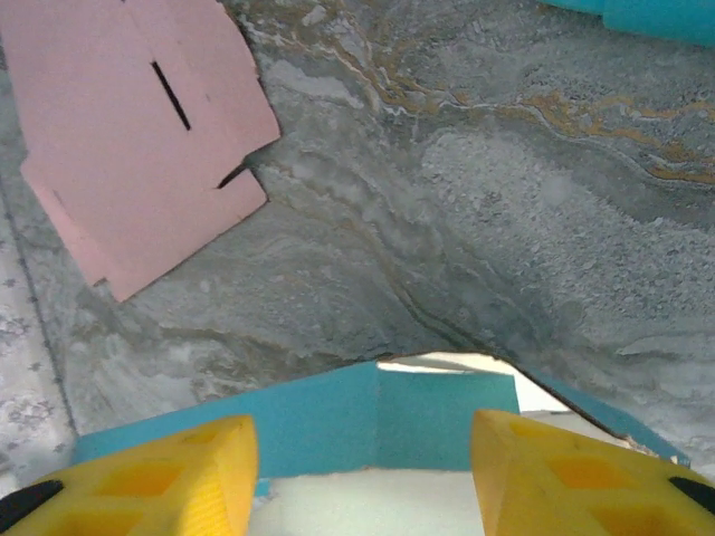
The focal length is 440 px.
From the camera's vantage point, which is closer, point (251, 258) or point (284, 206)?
point (284, 206)

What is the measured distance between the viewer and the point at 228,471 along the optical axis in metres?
0.08

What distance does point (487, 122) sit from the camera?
197 millimetres

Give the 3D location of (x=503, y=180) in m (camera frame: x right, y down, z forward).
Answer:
(0.066, -0.040, 0.198)

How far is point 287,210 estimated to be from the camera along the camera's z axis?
27.7 cm

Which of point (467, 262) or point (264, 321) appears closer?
point (467, 262)

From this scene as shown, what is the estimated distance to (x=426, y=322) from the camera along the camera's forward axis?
236 millimetres

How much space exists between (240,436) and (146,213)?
12.10 inches

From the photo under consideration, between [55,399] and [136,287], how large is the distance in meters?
0.34

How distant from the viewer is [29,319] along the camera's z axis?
1.914 feet

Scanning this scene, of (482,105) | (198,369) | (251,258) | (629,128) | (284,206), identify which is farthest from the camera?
(198,369)

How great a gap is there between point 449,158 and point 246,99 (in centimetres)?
13.5

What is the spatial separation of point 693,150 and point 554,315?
83 millimetres

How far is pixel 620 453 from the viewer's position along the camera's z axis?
70mm

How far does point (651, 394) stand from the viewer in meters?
0.18

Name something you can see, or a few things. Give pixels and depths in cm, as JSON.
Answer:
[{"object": "pink sheet", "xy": [123, 134], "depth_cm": 32.4}]

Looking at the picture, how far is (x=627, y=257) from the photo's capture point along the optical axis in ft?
0.58

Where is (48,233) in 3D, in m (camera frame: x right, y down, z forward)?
(-0.356, -0.040, 0.495)
